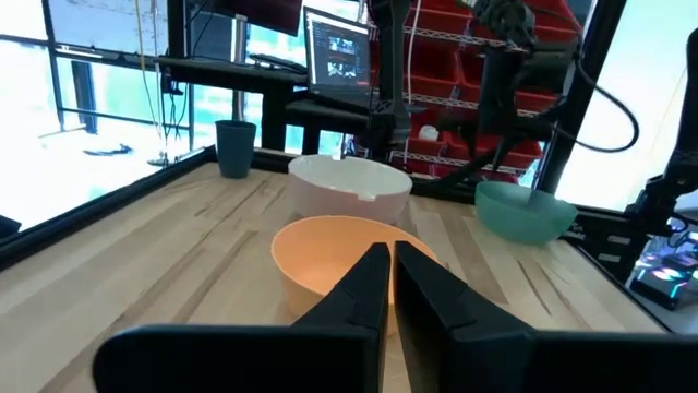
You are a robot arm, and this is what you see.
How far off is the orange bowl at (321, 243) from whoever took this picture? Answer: 42.3 centimetres.
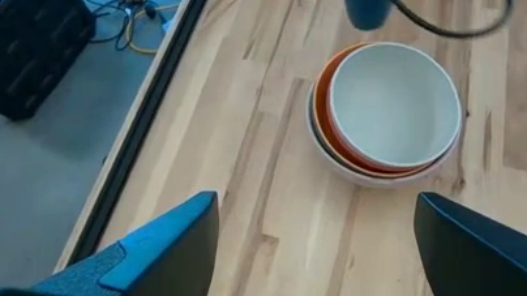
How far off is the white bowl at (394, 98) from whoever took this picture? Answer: 50.8 centimetres.
